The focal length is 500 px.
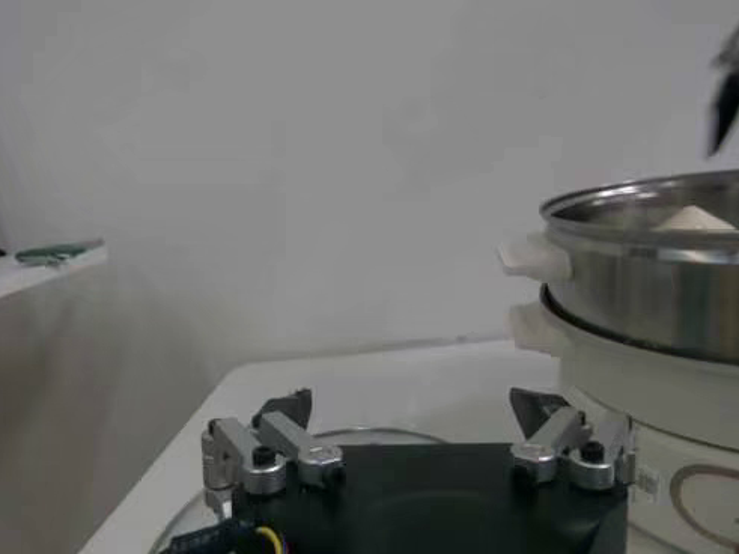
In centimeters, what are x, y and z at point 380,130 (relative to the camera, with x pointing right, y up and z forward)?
(1.4, 19.3, 65.5)

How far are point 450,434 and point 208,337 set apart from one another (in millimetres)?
430

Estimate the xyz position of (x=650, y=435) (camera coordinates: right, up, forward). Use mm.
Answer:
(179, -101, 305)

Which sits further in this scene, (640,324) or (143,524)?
(143,524)

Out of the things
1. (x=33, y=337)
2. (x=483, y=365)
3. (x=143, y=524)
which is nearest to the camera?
(x=143, y=524)

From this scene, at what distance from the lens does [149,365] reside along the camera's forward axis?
0.789 metres

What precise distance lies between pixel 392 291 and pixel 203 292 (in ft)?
0.924

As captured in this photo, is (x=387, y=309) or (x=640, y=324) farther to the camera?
(x=387, y=309)

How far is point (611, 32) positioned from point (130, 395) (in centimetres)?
86.6

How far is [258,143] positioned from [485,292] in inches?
14.78

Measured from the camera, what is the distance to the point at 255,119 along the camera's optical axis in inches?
26.45

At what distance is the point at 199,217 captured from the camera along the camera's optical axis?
2.353 ft

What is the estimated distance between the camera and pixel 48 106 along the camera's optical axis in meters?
0.701

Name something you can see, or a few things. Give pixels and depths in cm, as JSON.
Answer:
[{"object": "steamer", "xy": [714, 310], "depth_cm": 25.4}]

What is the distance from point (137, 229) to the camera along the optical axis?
0.733 m

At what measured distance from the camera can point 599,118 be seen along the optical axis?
0.617 m

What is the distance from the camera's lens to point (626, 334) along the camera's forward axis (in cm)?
29.9

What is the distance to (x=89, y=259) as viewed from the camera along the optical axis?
58.9cm
